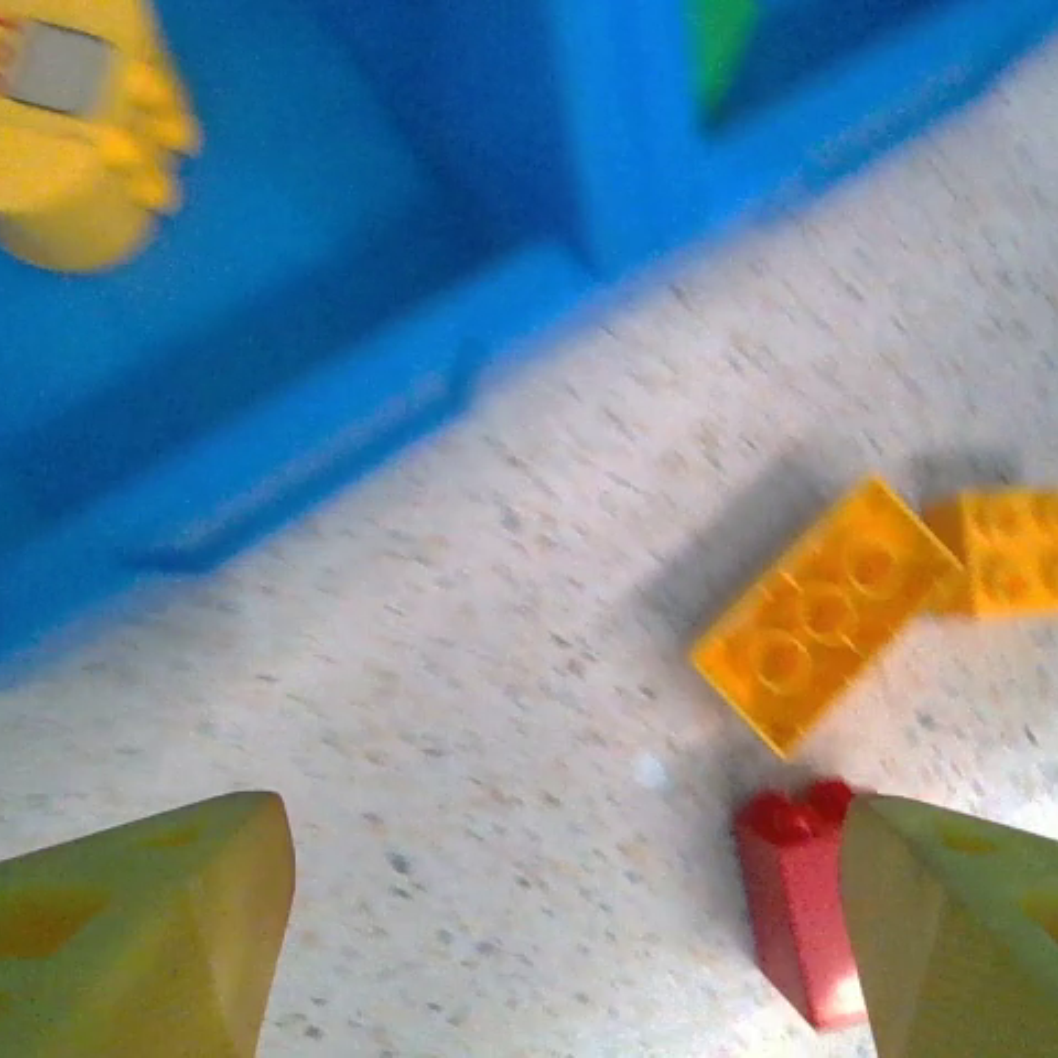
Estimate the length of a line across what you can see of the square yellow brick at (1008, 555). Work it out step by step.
True size: about 3.0 cm
Endpoints: (1001, 490), (1015, 615)
Size in the image = sqrt((1015 - 1001)^2 + (615 - 490)^2) = 126 px
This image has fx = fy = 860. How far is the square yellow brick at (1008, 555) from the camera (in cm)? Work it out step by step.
Depth = focal length * true size / size in the image = 860 * 3.0 / 126 = 20.5 cm
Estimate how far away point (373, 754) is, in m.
0.203
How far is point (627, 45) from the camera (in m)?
0.132
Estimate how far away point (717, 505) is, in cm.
22.0
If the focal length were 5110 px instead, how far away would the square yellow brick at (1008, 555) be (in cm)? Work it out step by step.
Depth = focal length * true size / size in the image = 5110 * 3.0 / 126 = 121.7 cm
